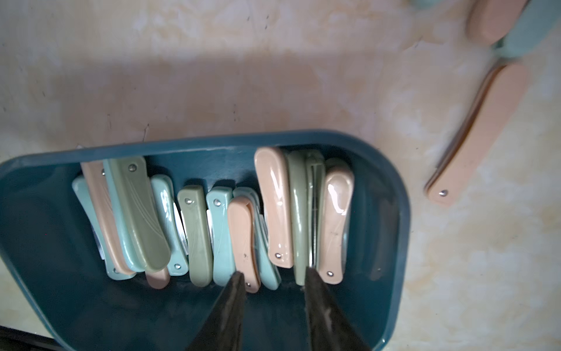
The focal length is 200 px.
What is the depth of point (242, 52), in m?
0.140
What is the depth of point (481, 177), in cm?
15.9
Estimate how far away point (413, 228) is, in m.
0.177
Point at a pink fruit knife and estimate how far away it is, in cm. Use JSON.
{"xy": [274, 206], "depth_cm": 15.1}
